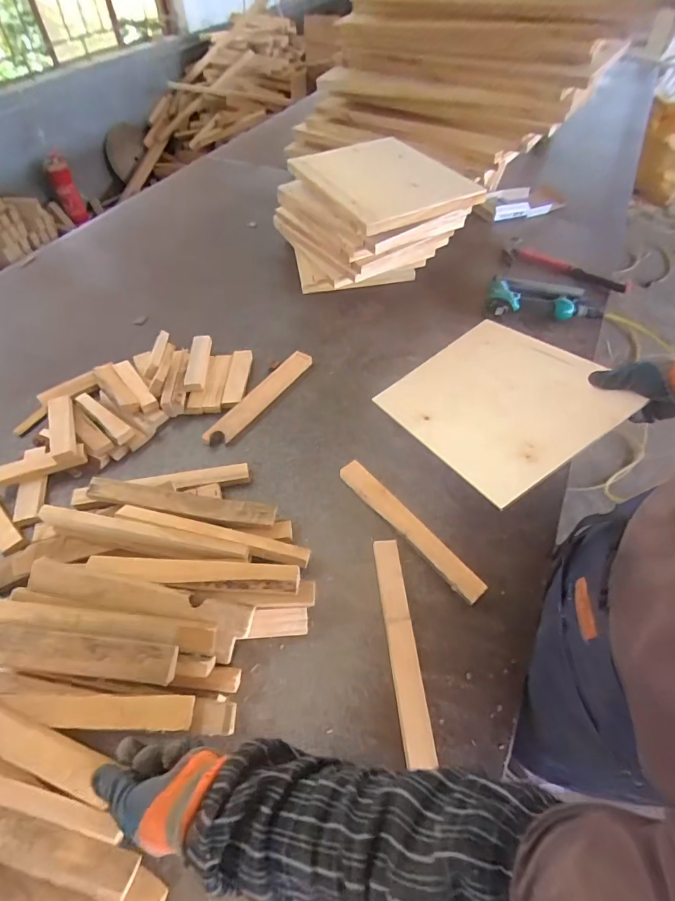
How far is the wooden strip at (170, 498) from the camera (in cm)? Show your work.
Opposite edges: (87, 489), (275, 519)
Physical span ≈ 29.2 cm
Span in the image = √((275 − 87)² + (519 − 489)²) = 190 px
Focal length ≈ 440 px
Depth = focal length × physical span / span in the image = 440 × 29.2 / 190 = 67.6 cm
